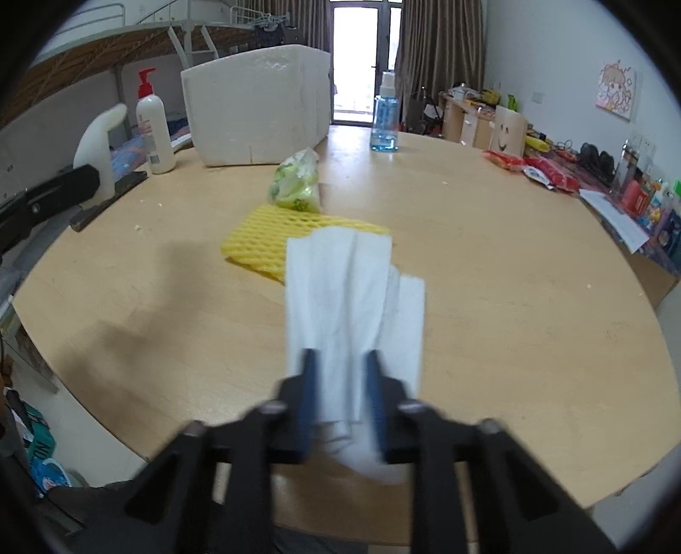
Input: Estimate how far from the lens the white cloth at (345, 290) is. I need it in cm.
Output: About 13.3 cm
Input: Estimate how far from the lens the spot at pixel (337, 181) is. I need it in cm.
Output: About 27.4 cm
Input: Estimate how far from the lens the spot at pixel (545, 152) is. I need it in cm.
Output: About 58.3 cm
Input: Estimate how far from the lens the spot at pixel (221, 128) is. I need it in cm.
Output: About 27.3 cm
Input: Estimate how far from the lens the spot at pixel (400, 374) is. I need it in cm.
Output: About 12.2 cm
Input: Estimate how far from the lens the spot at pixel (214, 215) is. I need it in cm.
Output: About 22.9 cm
